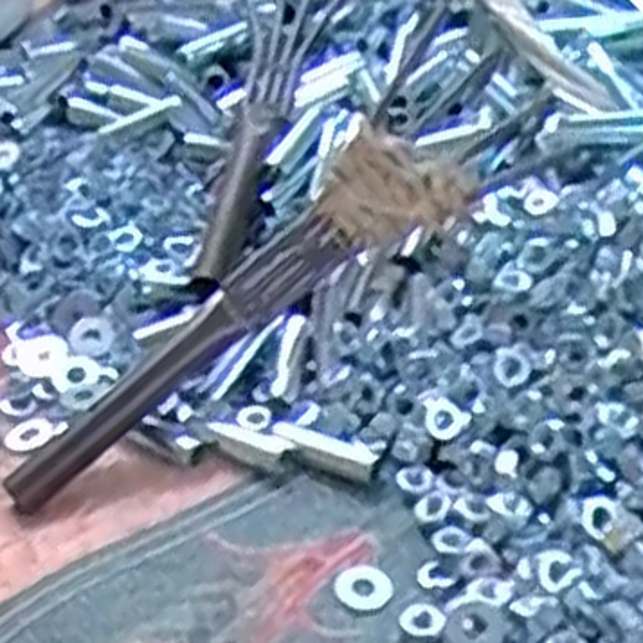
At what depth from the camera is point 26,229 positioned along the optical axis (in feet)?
1.918

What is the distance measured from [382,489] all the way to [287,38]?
27.0cm

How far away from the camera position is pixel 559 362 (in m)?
0.467

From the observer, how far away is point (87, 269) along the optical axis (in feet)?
1.827

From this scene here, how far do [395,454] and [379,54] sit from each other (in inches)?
10.63

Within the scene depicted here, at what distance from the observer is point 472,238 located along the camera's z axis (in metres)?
0.522

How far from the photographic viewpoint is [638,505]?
429 millimetres

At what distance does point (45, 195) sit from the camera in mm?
593

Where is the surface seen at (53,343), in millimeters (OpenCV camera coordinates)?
(-111, 9, 541)

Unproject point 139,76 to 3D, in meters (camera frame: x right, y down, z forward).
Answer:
(-0.092, -0.123, 0.651)

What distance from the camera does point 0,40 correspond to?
738 mm

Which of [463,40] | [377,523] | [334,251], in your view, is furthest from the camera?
[463,40]

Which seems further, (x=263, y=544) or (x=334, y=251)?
(x=334, y=251)

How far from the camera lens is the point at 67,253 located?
0.566m

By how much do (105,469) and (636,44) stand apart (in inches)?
13.92

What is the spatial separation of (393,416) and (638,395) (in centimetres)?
9.4

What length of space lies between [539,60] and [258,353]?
23.1 cm

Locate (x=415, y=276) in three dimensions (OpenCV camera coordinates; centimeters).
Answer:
(3.7, -1.8, 52.3)

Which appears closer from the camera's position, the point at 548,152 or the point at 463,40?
the point at 548,152

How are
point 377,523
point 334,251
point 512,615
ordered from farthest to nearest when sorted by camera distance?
point 334,251 → point 377,523 → point 512,615

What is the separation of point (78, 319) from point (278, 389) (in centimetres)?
9.4

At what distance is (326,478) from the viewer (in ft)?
1.586

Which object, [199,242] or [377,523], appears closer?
[377,523]
